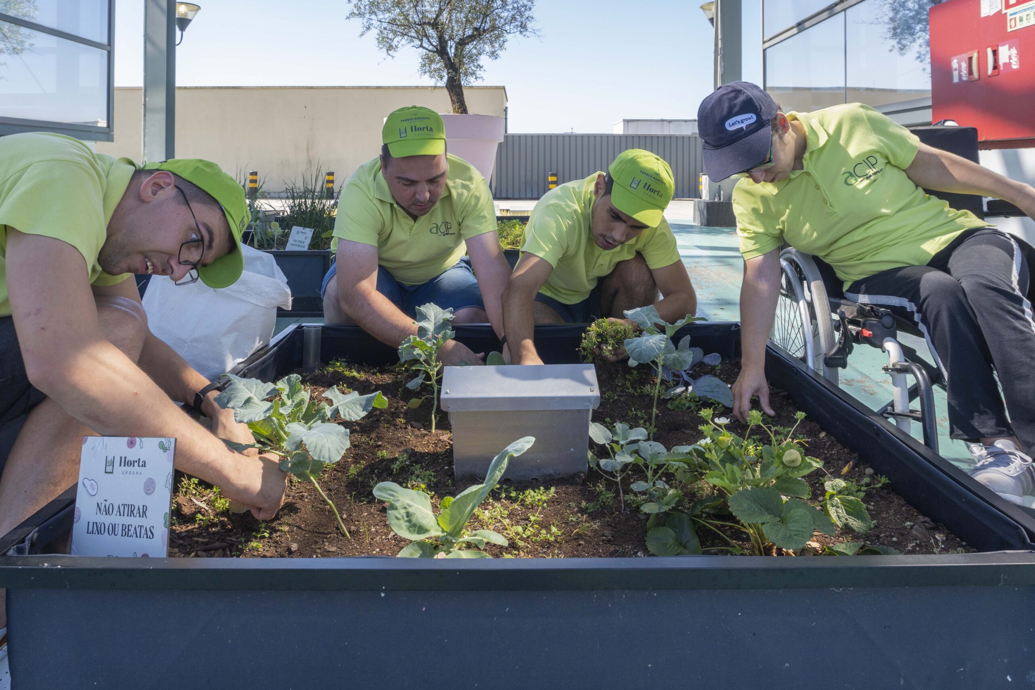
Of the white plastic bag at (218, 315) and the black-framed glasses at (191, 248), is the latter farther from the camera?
no
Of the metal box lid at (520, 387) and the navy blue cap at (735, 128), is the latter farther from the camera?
yes
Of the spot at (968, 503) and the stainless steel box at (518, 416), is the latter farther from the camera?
yes
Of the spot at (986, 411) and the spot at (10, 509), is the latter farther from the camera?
no
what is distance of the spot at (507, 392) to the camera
160 cm
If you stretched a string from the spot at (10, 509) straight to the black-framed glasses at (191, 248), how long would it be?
53 cm
